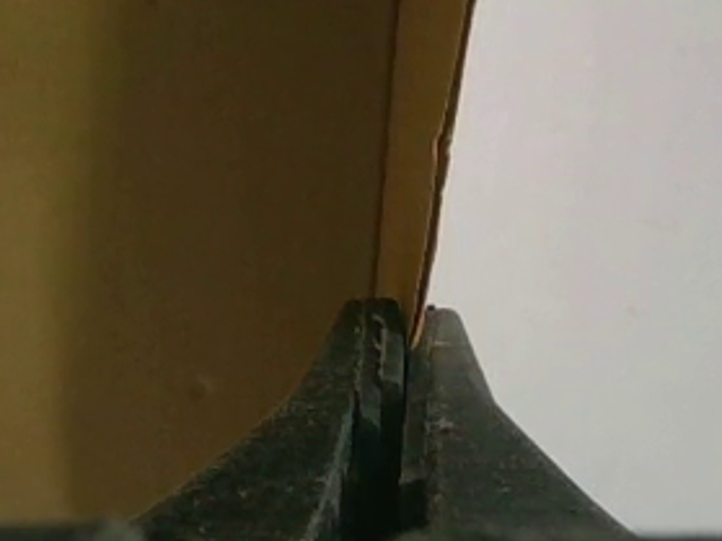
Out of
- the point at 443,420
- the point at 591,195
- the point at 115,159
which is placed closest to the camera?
the point at 443,420

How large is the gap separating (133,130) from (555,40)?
377mm

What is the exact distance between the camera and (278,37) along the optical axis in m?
0.17

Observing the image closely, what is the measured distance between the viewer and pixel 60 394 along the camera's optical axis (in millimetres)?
197

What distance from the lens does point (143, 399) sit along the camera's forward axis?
19.6 cm

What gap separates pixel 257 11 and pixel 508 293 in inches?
16.57

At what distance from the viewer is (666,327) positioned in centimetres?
54.8

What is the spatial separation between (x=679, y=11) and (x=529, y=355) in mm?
195

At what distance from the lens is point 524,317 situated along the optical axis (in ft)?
1.91

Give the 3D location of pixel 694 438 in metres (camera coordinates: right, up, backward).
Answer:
(0.169, -0.084, -0.562)

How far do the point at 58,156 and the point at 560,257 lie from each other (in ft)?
1.33

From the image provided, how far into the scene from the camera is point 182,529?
7.8cm

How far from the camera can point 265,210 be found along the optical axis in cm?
18.2

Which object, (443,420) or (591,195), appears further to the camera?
(591,195)

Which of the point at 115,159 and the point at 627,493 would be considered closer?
the point at 115,159

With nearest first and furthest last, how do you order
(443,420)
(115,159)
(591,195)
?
(443,420) < (115,159) < (591,195)

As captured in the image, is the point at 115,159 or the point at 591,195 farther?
the point at 591,195

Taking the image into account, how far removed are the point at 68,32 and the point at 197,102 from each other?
23 millimetres

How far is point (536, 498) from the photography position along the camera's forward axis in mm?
82

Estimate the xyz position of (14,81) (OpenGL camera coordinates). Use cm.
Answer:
(-5.4, 3.0, -18.0)

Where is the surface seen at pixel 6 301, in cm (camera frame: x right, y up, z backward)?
(-5.8, -0.5, -19.2)

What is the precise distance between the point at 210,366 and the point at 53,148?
0.144ft

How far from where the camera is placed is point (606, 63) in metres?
0.52
